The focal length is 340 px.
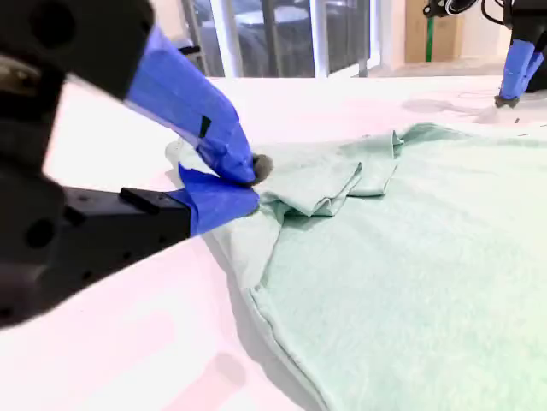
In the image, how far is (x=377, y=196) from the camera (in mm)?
187
